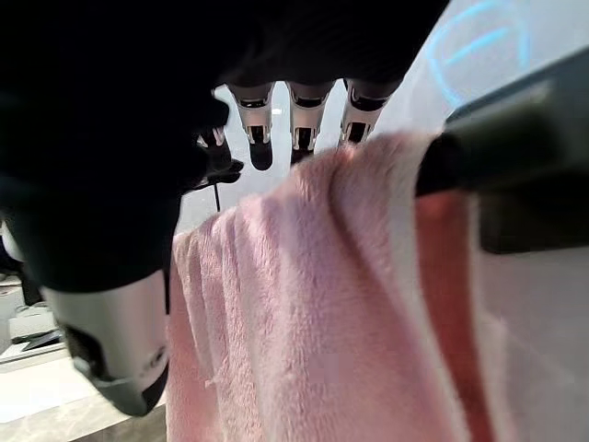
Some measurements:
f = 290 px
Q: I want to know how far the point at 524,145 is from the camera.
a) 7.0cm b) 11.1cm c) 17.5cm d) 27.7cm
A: a
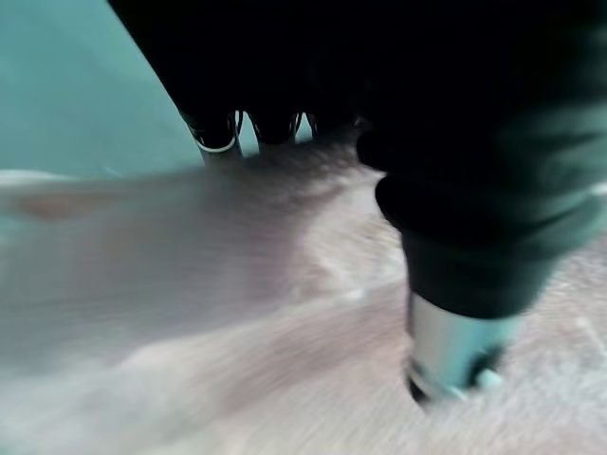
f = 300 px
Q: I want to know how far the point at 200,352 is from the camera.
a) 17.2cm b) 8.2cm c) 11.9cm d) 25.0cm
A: a
